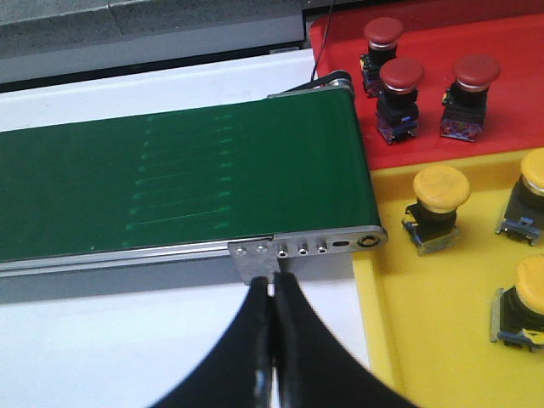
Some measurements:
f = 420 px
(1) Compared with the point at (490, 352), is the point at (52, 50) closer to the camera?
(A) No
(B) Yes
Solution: (A)
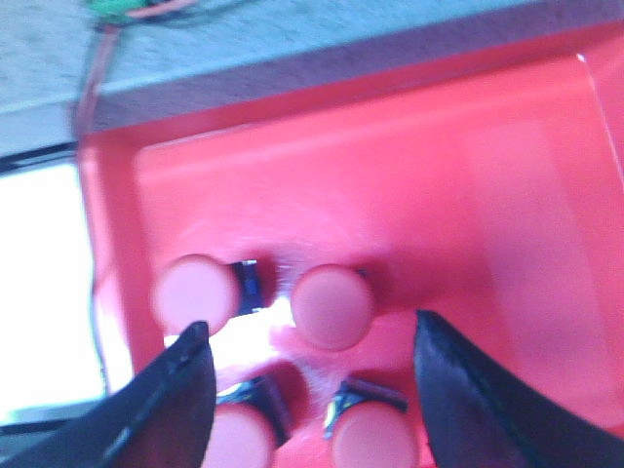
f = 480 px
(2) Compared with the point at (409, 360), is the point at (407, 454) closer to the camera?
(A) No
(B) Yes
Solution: (B)
